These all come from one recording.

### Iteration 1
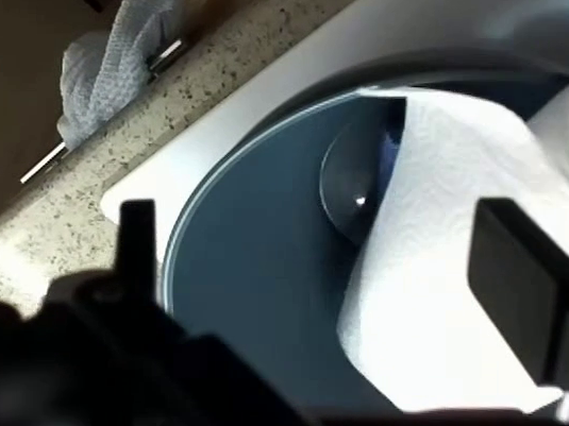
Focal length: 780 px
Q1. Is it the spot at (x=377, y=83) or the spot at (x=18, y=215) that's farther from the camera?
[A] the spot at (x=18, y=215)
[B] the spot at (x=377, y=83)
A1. A


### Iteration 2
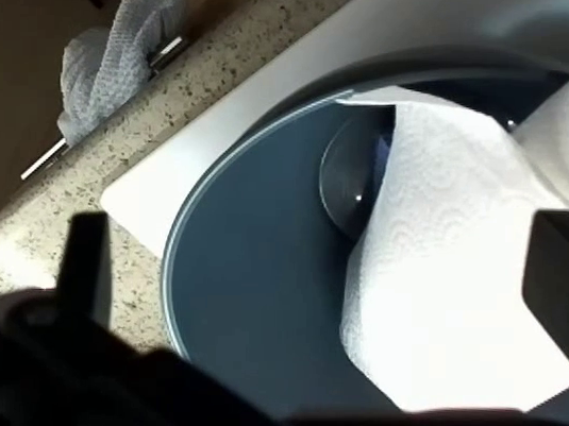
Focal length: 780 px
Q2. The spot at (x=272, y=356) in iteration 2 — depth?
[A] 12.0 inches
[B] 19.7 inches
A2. B

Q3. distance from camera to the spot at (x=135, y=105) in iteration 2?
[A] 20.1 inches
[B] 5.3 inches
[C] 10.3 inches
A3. A

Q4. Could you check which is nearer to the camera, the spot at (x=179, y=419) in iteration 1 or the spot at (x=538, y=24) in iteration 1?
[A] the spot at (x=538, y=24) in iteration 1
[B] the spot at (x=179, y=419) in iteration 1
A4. B

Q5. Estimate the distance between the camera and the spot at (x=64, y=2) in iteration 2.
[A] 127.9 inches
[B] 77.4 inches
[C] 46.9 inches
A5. C

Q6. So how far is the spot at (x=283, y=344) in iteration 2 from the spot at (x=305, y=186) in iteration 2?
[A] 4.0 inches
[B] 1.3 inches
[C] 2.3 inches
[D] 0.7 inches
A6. A

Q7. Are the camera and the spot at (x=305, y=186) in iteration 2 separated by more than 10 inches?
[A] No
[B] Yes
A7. B

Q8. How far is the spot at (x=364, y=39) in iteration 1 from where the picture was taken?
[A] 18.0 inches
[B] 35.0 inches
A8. A

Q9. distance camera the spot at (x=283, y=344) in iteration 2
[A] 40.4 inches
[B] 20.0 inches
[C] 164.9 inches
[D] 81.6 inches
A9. B

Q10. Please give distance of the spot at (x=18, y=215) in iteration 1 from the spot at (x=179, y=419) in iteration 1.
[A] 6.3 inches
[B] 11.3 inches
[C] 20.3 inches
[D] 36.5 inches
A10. C

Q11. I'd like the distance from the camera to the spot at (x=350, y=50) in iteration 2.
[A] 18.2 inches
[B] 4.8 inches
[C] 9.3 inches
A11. A

